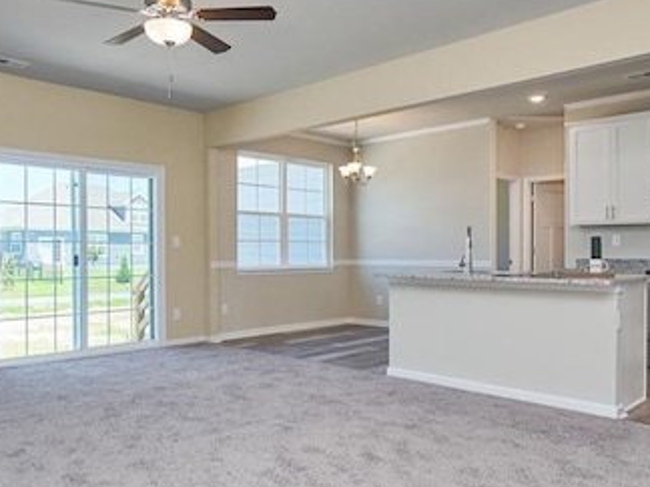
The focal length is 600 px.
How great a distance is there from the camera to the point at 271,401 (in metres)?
4.21

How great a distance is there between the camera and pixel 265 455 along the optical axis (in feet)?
10.2

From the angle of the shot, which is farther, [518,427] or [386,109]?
[386,109]

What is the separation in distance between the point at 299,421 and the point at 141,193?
377cm

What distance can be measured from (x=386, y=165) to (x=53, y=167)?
14.9ft

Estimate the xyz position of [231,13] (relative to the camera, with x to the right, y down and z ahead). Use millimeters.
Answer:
(-517, -1265, 3299)

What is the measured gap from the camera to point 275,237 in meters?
8.11

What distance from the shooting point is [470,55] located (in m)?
4.61

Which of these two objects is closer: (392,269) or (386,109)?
(386,109)

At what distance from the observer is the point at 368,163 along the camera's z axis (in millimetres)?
8887

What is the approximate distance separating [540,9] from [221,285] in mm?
4614

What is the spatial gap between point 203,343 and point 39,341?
1.82 meters

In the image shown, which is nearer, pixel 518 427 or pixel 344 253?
pixel 518 427

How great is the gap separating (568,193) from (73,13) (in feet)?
16.3

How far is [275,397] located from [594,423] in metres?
2.11

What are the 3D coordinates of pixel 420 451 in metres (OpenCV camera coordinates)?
(0.50, 1.11, 3.19)

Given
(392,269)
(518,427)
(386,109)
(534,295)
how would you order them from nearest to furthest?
(518,427), (534,295), (386,109), (392,269)

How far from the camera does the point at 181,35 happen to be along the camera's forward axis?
336cm

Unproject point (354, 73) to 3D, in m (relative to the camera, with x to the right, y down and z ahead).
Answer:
(0.25, -1.54, 5.45)

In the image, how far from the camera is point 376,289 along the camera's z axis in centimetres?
876

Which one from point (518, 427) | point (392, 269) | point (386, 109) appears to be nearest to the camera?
point (518, 427)

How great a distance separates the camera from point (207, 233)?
23.4 feet

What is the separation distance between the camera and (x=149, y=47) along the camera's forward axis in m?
4.75
